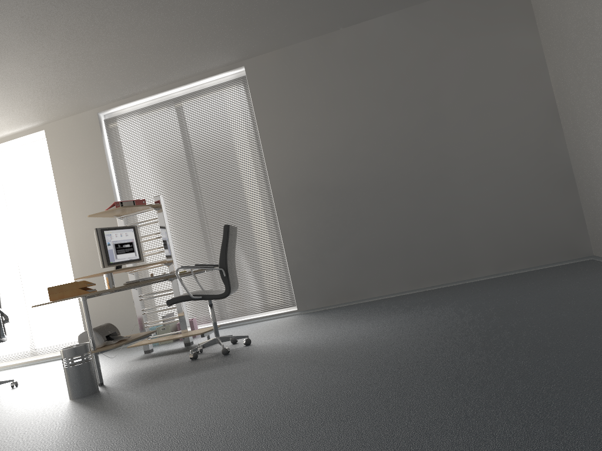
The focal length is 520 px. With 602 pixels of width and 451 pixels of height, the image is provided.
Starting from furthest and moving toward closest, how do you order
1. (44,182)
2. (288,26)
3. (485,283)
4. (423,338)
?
(44,182) > (288,26) > (485,283) > (423,338)

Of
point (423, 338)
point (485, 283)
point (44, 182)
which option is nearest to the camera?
point (423, 338)

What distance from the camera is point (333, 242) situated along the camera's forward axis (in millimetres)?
5794

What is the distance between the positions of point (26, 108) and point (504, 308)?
5.53 m

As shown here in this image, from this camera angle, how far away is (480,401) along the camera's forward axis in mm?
1971

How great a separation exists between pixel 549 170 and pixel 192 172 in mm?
3946

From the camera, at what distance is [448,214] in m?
5.49

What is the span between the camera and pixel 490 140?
17.7 ft

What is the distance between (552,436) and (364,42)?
16.1 feet

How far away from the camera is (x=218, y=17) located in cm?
488

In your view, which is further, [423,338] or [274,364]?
[274,364]

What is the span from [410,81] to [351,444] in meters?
4.51

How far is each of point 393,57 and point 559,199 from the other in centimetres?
226

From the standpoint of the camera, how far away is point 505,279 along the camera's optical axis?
5.08 meters

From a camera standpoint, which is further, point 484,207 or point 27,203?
point 27,203

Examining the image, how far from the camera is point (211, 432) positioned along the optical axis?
2309 mm

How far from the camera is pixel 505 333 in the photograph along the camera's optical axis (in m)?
2.92

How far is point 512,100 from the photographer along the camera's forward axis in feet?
17.5

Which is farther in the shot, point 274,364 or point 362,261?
point 362,261

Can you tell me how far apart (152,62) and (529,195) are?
416 centimetres

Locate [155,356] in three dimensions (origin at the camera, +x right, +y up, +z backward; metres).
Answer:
(-1.42, -1.28, -5.08)

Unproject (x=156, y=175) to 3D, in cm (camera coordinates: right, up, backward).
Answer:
(-178, 61, -640)

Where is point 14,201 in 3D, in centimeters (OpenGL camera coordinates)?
(-382, 33, -695)
